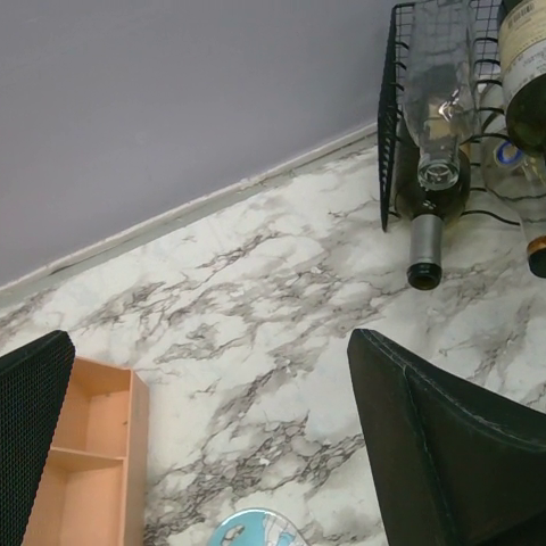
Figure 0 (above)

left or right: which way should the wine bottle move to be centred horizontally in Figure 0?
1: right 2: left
2
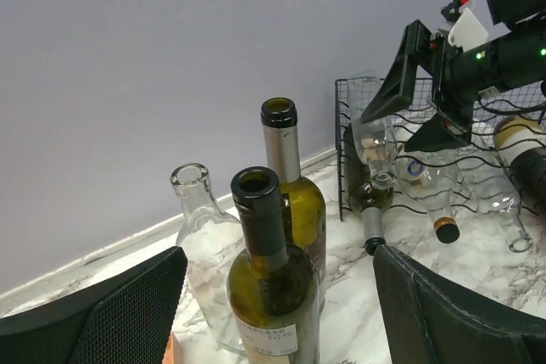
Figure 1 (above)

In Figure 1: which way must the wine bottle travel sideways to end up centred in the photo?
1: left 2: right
1
